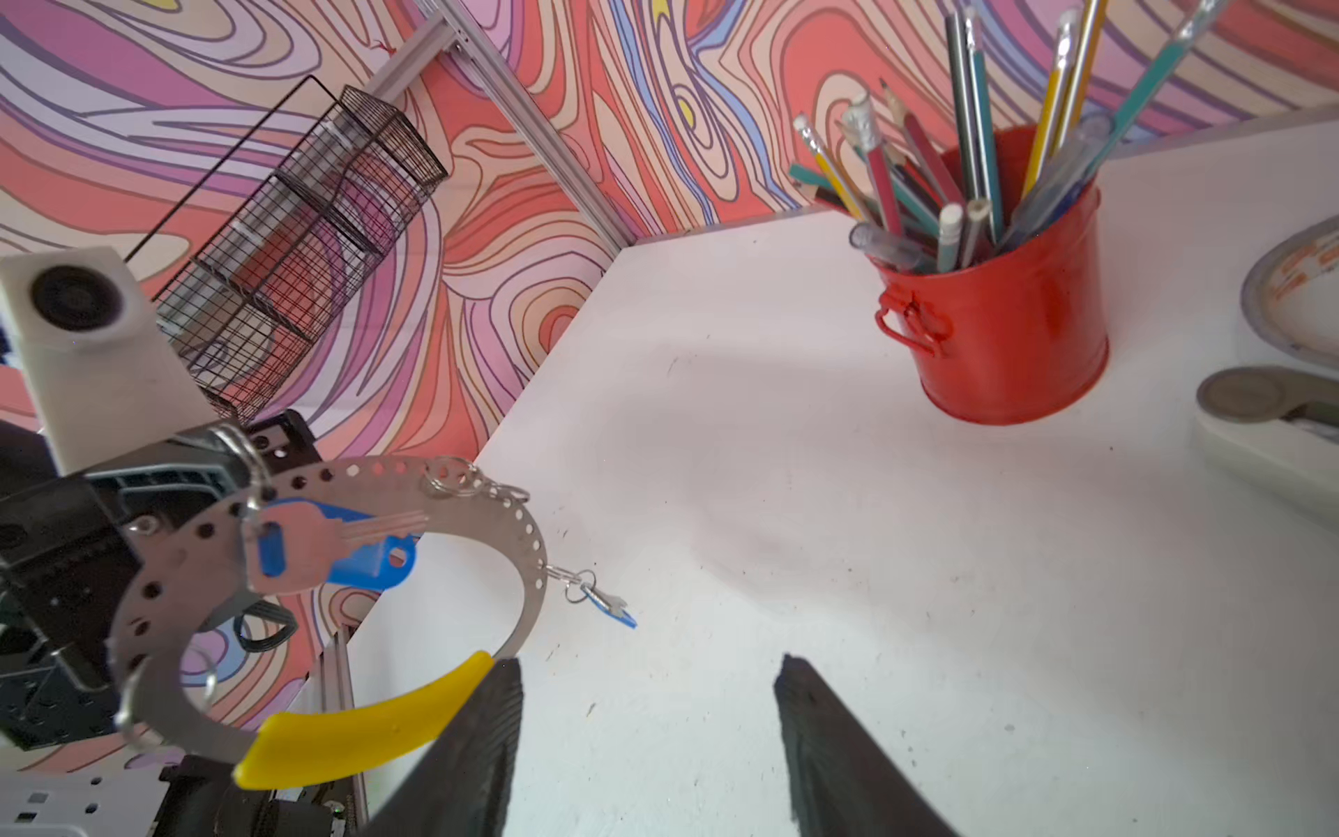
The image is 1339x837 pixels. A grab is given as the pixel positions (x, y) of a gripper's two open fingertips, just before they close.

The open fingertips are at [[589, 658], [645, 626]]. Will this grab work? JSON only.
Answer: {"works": false, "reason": "slips"}

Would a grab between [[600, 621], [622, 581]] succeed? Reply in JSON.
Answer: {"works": true}

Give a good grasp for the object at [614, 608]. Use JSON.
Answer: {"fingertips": [[600, 620], [621, 581]]}

